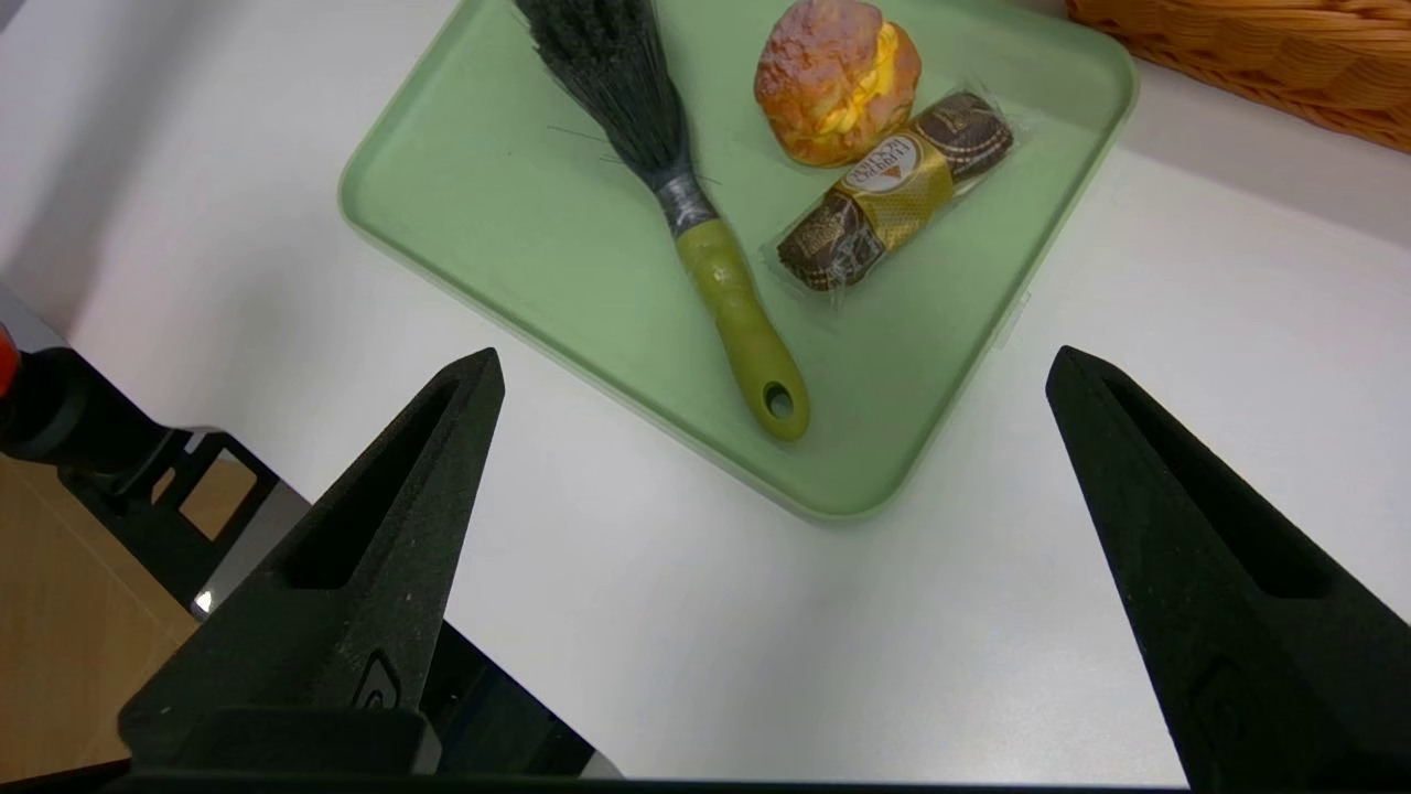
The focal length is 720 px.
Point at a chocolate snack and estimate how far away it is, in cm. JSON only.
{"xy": [860, 224], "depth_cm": 32.1}
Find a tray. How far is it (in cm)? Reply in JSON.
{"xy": [487, 189], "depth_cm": 41.7}
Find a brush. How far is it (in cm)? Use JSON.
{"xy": [595, 34], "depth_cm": 32.0}
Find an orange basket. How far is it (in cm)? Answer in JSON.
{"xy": [1241, 53], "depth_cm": 29.6}
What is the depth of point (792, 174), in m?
0.369
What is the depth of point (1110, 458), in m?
0.099
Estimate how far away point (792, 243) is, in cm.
33.1
